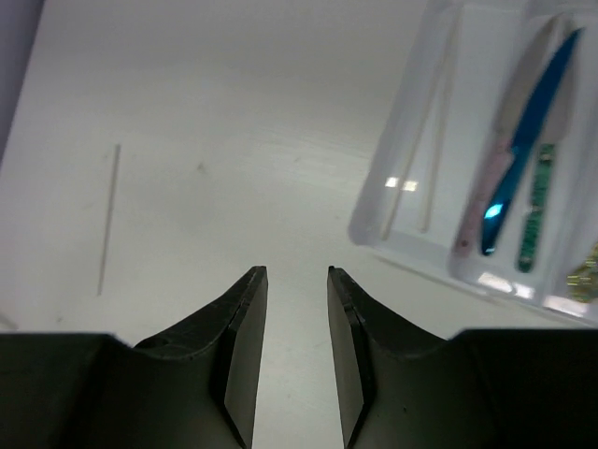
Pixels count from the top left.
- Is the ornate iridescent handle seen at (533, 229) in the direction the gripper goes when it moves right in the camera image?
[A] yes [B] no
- A
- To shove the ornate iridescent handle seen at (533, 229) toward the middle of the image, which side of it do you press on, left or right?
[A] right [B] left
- A
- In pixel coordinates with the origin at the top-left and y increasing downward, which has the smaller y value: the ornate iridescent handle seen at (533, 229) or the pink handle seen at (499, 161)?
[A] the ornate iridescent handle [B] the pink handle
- B
